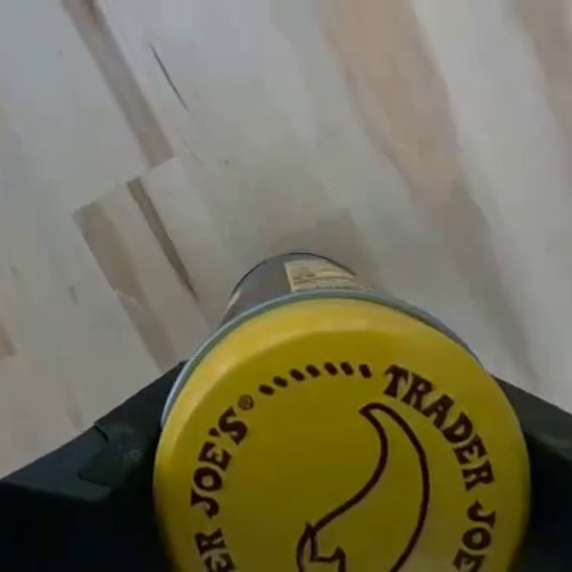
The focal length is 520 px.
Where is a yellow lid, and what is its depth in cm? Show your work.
Position in the image: (340, 455)
Opposite edges: (162, 436), (519, 433)
Apparent size = √((519 − 162)² + (436 − 433)²) = 357 px
Real size ≈ 4.8 cm
Depth = focal length × real size / apparent size = 520 × 4.8 / 357 = 7.0 cm
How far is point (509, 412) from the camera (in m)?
0.07
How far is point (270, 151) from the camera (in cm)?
17.4
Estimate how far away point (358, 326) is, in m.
0.07
